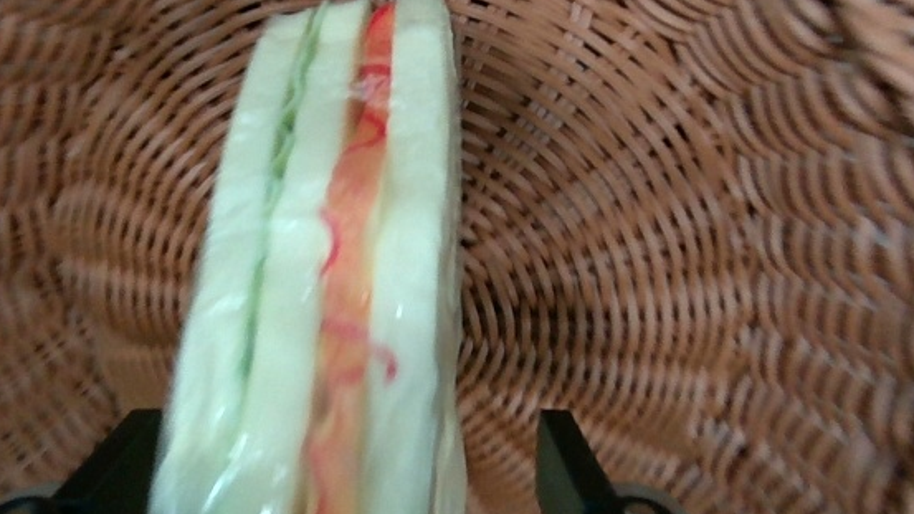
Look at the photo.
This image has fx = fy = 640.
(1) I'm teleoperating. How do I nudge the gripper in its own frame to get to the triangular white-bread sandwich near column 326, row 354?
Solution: Left: 0.2 cm, up: 3.5 cm and back: 4.4 cm
